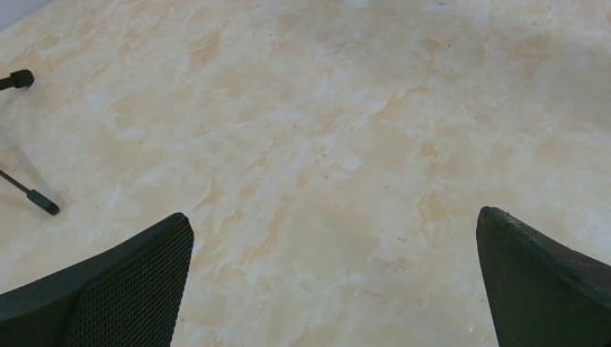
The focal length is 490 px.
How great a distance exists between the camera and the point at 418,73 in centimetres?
38.0

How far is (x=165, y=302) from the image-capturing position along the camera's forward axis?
126 mm

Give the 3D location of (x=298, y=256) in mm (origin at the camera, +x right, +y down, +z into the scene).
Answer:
(-4, 51, 306)

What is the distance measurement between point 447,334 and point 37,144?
366 millimetres

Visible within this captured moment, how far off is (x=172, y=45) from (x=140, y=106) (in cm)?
8.2

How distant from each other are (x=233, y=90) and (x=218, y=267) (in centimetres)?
16.5

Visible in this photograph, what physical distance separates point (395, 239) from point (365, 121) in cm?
10.3

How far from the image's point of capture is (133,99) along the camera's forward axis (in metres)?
0.44

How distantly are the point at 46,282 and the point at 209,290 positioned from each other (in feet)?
0.72

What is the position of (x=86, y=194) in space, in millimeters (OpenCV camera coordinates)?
(-166, 16, 380)

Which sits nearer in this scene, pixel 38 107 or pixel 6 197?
pixel 6 197

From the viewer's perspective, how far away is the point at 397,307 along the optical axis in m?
0.27

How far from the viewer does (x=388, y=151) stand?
339mm

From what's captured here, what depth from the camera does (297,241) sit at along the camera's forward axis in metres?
0.31

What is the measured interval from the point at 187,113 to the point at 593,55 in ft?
1.06

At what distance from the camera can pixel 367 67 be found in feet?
1.31

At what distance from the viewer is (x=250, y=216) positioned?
332 mm

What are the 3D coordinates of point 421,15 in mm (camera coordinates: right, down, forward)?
(103, -141, 423)

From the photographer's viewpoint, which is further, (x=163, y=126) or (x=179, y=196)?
(x=163, y=126)

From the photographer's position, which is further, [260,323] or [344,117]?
[344,117]

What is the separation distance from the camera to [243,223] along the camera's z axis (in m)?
0.33

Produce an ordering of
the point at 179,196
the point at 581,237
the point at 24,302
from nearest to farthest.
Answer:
the point at 24,302
the point at 581,237
the point at 179,196

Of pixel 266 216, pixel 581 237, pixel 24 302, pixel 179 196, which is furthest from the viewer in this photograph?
pixel 179 196
